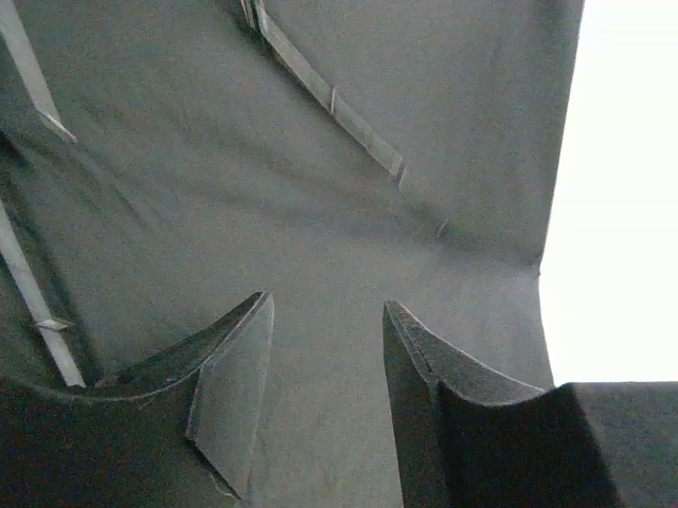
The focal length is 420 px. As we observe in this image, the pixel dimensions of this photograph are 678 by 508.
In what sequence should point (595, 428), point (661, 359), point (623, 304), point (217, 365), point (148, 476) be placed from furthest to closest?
point (623, 304), point (661, 359), point (217, 365), point (148, 476), point (595, 428)

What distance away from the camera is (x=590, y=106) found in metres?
0.478

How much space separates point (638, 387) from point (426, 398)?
1.54 inches

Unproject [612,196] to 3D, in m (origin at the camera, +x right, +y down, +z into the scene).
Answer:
(0.288, -0.067, 0.437)

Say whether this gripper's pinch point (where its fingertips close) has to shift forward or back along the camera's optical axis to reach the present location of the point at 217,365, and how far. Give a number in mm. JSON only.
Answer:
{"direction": "back", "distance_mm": 65}

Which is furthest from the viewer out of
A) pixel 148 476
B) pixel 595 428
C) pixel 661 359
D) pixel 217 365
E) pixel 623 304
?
pixel 623 304

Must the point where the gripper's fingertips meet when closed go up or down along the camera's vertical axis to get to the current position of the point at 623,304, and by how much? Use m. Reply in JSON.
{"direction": "down", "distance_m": 0.026}

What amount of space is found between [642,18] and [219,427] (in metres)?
0.574

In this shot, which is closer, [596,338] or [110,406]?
[110,406]

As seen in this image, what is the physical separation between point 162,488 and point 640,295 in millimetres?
458

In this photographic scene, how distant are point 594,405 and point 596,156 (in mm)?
519

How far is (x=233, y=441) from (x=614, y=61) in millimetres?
559

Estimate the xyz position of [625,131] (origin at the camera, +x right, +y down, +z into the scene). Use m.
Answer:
(0.304, -0.137, 0.439)

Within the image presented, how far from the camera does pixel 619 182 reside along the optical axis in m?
0.434

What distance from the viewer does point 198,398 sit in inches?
2.82

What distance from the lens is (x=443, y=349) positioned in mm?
96

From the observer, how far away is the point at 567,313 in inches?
17.69

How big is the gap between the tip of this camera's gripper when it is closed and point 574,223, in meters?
0.418

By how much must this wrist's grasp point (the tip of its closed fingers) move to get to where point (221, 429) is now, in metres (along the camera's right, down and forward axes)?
(-0.019, 0.017, -0.063)

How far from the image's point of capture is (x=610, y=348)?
16.02 inches

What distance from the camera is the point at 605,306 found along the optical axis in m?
0.420

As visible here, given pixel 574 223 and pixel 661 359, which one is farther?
pixel 574 223

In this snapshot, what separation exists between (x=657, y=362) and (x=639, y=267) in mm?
91

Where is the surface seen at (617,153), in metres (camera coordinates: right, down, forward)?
(0.296, -0.113, 0.442)

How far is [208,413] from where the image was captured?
0.250 feet

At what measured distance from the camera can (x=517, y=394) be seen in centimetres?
6.1

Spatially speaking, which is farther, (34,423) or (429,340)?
(429,340)
